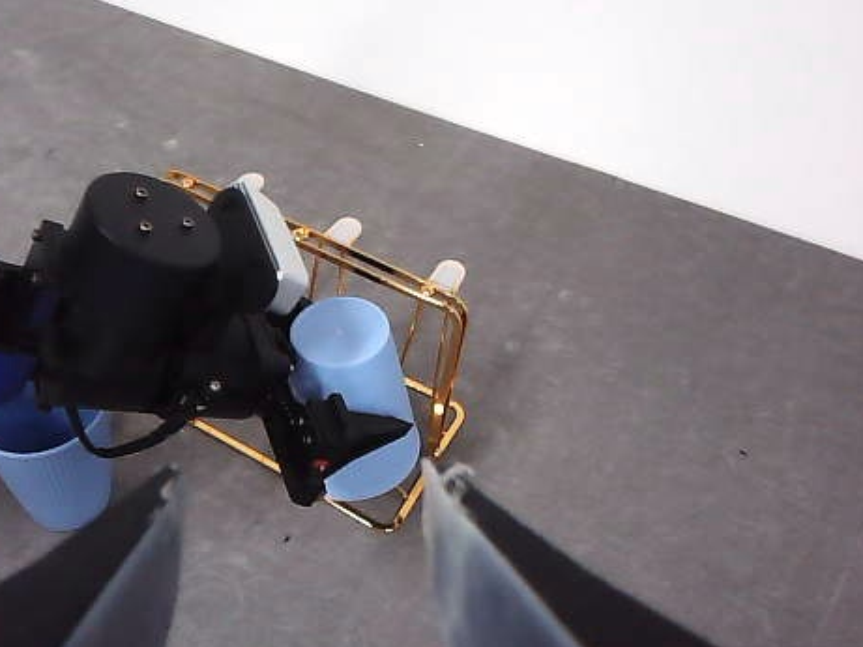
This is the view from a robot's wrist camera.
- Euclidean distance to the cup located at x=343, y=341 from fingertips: 24.5 cm
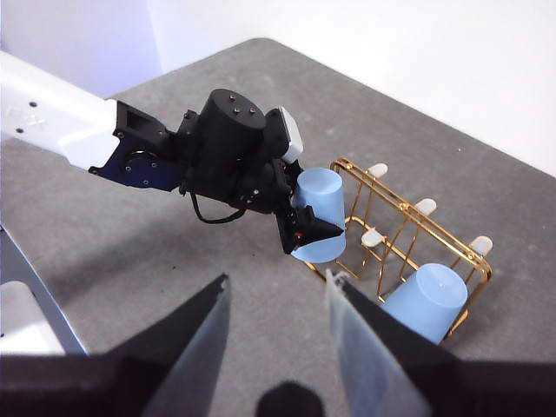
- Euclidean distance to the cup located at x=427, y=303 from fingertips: 31.9 cm
